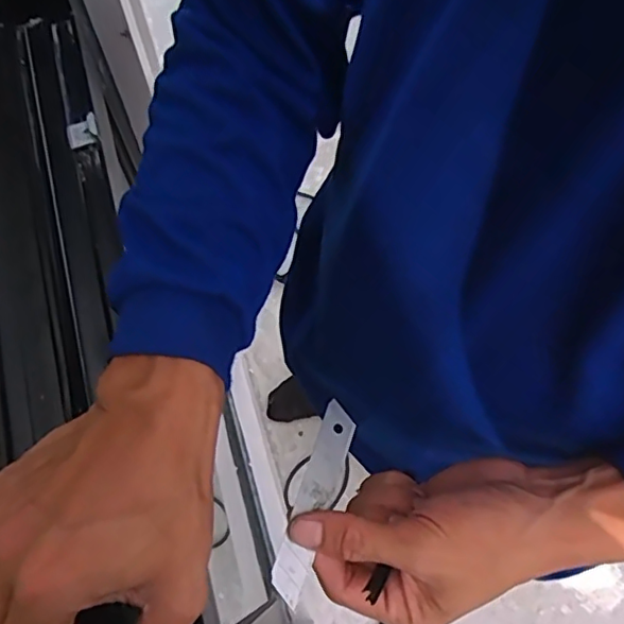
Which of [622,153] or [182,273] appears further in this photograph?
[182,273]

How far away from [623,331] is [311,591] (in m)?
0.978

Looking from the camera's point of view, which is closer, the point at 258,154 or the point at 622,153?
the point at 622,153

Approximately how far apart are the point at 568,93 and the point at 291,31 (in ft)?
0.480

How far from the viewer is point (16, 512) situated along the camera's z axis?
0.228m

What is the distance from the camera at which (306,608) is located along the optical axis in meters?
1.083

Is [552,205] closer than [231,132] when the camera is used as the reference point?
Yes

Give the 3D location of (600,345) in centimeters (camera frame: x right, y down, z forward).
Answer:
(12.2, 1.5, 26.8)

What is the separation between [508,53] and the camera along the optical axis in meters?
0.237

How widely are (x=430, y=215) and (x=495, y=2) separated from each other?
96mm

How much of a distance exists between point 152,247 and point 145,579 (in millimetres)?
147

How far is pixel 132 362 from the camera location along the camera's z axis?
27.3 cm

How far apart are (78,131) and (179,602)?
0.292m

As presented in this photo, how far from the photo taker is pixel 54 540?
0.217 metres

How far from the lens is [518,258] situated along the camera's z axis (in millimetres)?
262

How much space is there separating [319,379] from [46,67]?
29.3 cm

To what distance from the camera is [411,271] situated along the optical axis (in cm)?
32.5

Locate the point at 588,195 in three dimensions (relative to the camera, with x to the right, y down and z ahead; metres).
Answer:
(0.099, -0.041, 0.230)

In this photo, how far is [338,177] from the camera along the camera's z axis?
38.2 centimetres

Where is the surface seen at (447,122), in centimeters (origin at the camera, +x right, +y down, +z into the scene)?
(5.8, -8.1, 27.3)

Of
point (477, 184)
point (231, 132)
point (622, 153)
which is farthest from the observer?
point (231, 132)

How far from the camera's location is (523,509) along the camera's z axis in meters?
0.282

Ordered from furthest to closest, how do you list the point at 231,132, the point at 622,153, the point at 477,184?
the point at 231,132, the point at 477,184, the point at 622,153
